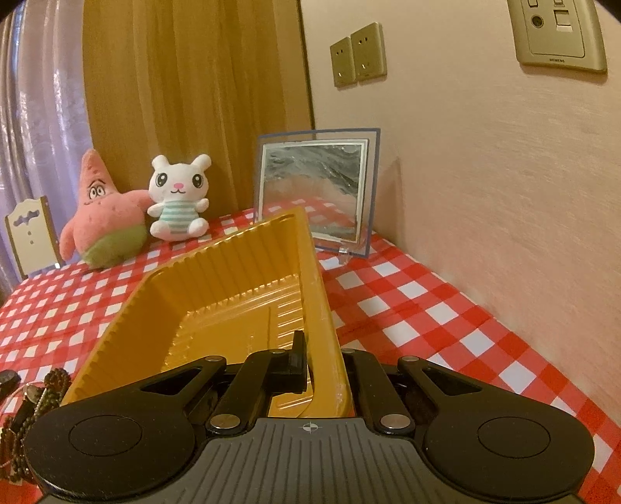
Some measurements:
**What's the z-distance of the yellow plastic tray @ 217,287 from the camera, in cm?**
29.5 cm

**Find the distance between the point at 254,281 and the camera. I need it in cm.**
29.7 cm

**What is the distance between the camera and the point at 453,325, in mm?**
259 mm

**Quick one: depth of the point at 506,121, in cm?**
18.7 cm

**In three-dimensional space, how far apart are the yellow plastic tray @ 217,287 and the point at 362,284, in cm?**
16.8 cm

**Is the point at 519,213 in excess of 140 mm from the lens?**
Yep

